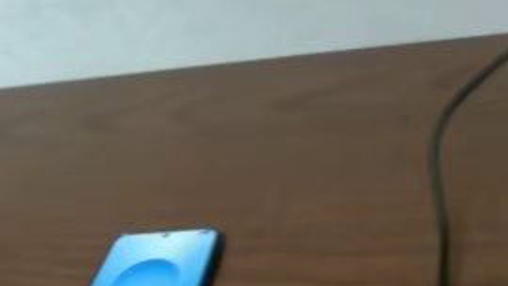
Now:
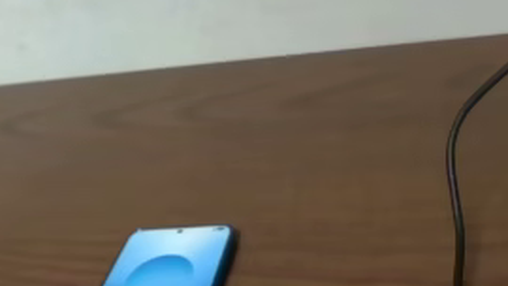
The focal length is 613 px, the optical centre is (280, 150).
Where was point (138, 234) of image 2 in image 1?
[123, 238]
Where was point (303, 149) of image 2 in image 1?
[290, 152]
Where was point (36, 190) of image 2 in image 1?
[22, 196]
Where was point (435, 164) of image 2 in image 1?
[420, 165]
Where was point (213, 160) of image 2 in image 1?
[199, 164]
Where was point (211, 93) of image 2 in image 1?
[198, 96]
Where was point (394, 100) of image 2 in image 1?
[379, 102]
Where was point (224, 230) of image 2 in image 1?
[210, 234]
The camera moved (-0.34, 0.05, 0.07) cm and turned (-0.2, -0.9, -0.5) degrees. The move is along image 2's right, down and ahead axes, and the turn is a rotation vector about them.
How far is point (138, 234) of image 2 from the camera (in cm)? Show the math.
Match in image 1: (123, 238)
Lens distortion: small
With the camera's turn undone = (123, 238) rotated by (0.2, 0.9, 0.5) degrees = (133, 234)
Disparity in x = 133 - 138 = -5 px, too small to triangulate
Depth ≈ 40.4 cm
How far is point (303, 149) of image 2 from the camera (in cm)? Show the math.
Match in image 1: (290, 152)
Lens distortion: small
With the camera's turn undone = (290, 152) rotated by (0.2, 0.9, 0.5) degrees = (300, 150)
Disparity in x = 300 - 303 = -3 px, too small to triangulate
Depth ≈ 47.1 cm
